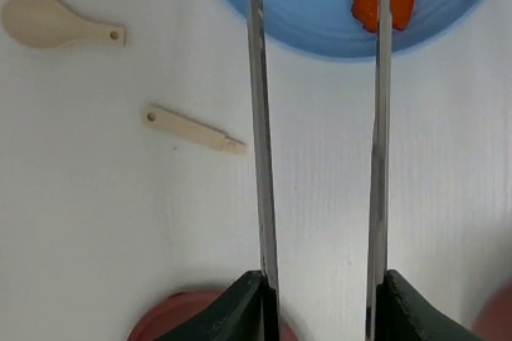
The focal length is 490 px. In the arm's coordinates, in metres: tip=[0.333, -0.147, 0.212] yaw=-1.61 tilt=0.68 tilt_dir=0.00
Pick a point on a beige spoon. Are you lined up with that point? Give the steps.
Beige spoon: at (37, 20)
Where the gripper would land if lowered straight down: (333, 194)
Gap right in the picture ≈ -0.189 m
Gap up in the picture ≈ 0.114 m
Picture right, in the arm's axes = (cos(yaw), sin(yaw)) = (cos(-1.61), sin(-1.61)) = (-0.039, -0.999)
Picture up, in the arm's axes = (-sin(yaw), cos(yaw)) = (0.999, -0.039)
Move = gap right × picture right + gap up × picture up = -0.189 × (-0.039, -0.999) + 0.114 × (0.999, -0.039) = (0.121, 0.184) m
Goal = tip + move = (0.333, -0.147) + (0.121, 0.184) = (0.454, 0.037) m
Length of the move = √(0.121² + 0.184²) = 0.220 m
Lined up (within 0.02 m)? 0.220 ≥ 0.02, so no
